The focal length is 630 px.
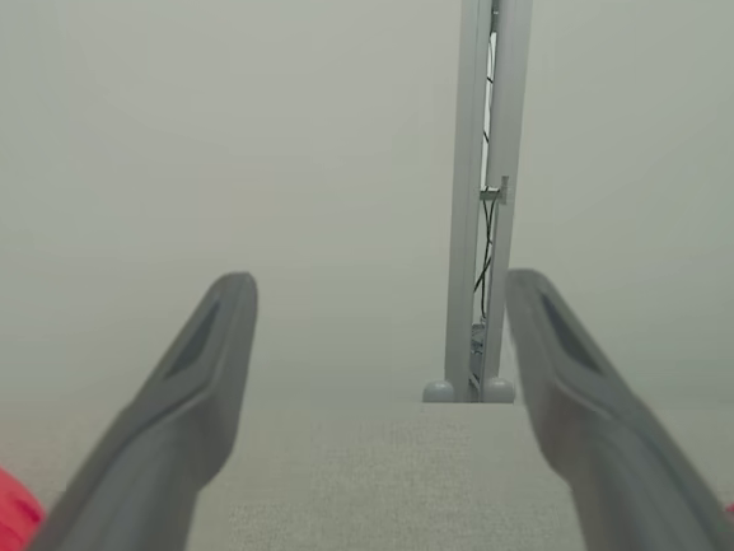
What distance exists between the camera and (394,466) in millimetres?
420

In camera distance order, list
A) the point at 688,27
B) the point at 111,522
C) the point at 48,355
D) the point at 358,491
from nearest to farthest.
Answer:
the point at 111,522 → the point at 358,491 → the point at 688,27 → the point at 48,355

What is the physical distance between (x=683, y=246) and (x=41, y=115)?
722 mm

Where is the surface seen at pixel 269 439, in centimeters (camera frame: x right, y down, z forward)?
(-6.7, 11.3, 45.4)

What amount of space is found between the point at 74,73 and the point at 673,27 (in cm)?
63.3

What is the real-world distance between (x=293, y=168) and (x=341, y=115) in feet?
0.260

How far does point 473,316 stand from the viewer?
0.748 metres

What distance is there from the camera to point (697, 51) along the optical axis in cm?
63.3

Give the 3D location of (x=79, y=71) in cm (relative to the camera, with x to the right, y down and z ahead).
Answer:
(-30.3, -21.3, 65.3)

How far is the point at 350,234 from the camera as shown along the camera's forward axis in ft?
2.335

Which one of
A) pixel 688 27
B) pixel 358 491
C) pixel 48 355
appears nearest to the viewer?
pixel 358 491

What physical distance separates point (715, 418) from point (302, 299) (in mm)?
433

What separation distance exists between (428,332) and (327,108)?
0.283 meters

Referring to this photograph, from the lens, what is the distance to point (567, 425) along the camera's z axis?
7.8 cm

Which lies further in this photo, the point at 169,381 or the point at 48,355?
the point at 48,355

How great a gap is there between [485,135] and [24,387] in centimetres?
61.5

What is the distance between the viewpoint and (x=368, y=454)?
43.3 cm

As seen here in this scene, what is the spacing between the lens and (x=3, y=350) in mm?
764

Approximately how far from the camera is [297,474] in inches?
16.23

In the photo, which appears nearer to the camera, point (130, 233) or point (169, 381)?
point (169, 381)

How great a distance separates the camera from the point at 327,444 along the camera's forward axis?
0.447 metres

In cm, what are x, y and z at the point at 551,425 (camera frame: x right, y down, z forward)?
(2.3, 1.9, 8.2)

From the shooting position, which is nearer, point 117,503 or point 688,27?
point 117,503
